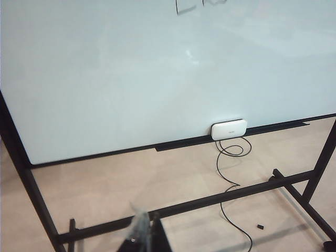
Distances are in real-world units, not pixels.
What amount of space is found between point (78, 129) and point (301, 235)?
1.236m

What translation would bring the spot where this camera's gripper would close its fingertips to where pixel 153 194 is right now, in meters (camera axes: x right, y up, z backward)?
(-0.109, -0.384, -1.398)

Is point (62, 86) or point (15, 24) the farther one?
point (62, 86)

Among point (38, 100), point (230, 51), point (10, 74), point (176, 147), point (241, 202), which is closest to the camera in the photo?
point (10, 74)

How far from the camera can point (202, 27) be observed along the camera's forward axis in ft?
2.092

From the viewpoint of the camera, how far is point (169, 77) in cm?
68.8

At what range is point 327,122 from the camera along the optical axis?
218.4cm

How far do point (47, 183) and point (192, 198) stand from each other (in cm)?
95.1

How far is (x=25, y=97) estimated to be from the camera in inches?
24.01

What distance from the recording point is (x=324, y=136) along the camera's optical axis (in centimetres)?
199.5

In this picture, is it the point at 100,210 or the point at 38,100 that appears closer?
the point at 38,100

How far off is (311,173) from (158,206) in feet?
2.753

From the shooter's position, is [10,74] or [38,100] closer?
[10,74]

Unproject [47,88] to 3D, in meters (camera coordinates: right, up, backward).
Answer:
(-0.320, 0.098, -0.614)

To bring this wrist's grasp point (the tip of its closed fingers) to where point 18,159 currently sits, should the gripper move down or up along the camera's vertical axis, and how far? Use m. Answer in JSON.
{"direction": "down", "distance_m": 0.055}

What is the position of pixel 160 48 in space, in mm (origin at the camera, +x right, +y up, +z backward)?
(-31, 209, -637)

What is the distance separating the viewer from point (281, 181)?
3.694 feet

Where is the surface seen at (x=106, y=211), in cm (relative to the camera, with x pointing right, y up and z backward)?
(-38.0, -49.1, -138.5)

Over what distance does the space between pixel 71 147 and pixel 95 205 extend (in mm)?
819

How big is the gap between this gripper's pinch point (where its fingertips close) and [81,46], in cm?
58.1

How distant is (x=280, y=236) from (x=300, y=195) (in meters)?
0.258

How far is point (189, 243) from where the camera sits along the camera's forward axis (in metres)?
1.224

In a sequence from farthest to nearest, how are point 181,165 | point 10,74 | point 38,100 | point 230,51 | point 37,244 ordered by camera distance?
point 181,165 > point 37,244 > point 230,51 > point 38,100 > point 10,74

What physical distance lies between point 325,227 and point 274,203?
0.953ft

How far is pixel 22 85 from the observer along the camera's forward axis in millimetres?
593

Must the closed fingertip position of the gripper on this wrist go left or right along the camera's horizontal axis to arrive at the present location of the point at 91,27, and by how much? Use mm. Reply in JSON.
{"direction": "left", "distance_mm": 183}

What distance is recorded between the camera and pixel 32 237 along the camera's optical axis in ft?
4.132
